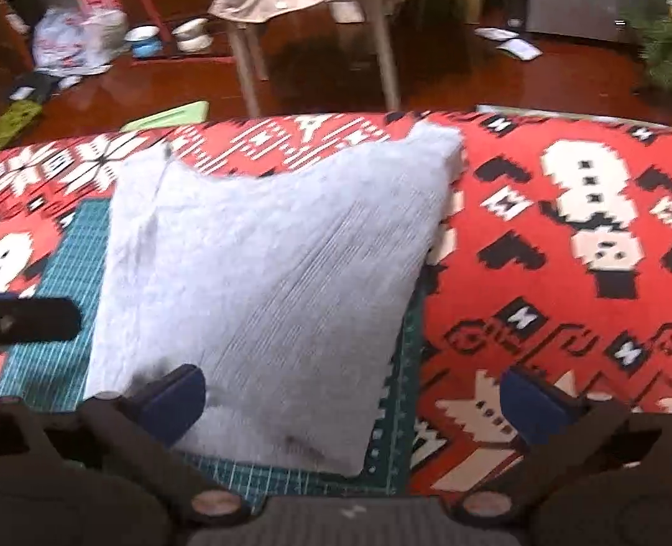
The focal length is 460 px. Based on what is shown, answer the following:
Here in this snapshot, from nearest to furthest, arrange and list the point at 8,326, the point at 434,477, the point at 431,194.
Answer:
the point at 8,326 < the point at 434,477 < the point at 431,194

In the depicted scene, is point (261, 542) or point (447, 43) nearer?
point (261, 542)

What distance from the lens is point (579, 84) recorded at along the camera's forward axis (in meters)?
1.15

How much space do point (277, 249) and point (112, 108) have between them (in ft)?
5.45

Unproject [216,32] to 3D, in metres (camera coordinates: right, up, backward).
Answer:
(-0.514, 1.004, -1.711)

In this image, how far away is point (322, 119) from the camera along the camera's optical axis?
0.39m

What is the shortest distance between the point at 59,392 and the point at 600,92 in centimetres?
141.0

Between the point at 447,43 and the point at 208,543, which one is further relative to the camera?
the point at 447,43

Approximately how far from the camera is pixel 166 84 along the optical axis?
1592mm

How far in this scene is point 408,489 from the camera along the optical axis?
0.21m

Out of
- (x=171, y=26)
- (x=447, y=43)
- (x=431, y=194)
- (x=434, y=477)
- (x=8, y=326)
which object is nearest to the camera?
(x=8, y=326)

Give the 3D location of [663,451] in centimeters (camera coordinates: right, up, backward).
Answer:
(5.4, -3.1, -5.9)

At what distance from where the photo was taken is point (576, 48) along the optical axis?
1.26m

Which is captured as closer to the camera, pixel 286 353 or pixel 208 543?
pixel 208 543

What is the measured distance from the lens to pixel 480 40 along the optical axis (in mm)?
1339

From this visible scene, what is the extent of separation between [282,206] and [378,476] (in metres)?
0.19

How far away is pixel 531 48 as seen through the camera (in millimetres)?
1272

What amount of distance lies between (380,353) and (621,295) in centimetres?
15.3

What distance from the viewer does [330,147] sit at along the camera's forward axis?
36.9cm

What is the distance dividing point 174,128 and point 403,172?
248 mm

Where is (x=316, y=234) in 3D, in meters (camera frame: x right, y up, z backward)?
(-0.013, 0.025, -0.300)

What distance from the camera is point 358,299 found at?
272mm
